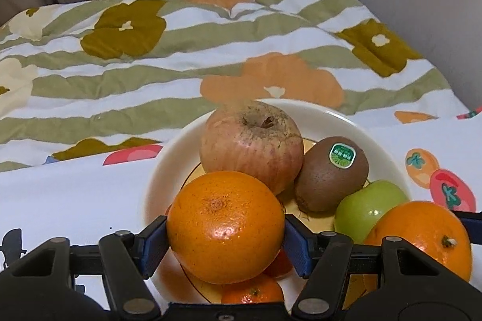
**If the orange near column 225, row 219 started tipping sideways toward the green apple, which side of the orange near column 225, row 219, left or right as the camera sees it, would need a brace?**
right

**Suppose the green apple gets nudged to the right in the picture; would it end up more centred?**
no

